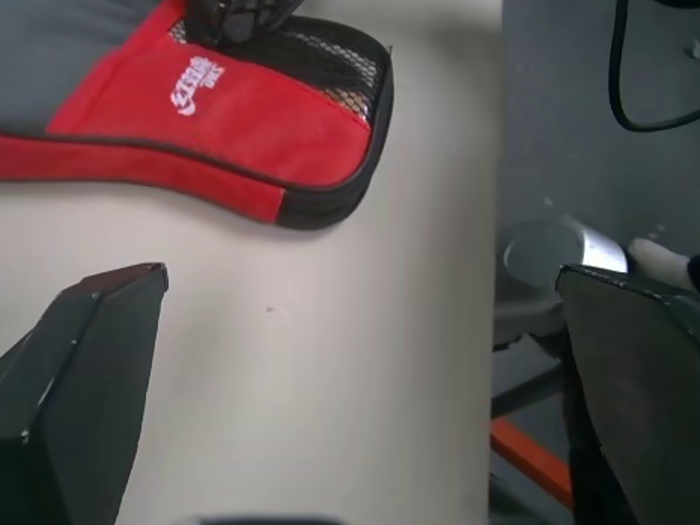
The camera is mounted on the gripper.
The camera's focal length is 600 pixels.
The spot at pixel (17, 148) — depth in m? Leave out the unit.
0.209

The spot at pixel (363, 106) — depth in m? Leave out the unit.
0.270

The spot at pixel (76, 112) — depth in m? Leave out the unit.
0.221

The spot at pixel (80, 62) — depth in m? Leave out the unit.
0.235

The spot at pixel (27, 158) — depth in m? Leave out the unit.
0.213

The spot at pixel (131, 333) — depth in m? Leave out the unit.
0.083

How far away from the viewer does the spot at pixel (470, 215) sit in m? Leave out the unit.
0.284

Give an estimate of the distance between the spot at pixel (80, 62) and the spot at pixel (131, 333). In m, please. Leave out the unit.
0.195

